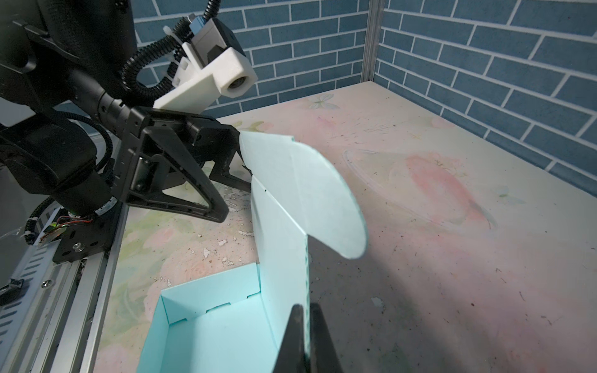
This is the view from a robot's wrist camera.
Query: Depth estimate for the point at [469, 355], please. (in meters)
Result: 0.211m.
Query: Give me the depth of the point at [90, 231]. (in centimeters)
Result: 33.2cm.
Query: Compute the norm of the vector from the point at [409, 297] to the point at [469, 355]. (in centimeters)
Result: 6.8cm.
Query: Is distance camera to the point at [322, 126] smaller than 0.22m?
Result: No.
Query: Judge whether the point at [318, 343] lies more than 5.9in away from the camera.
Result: No.
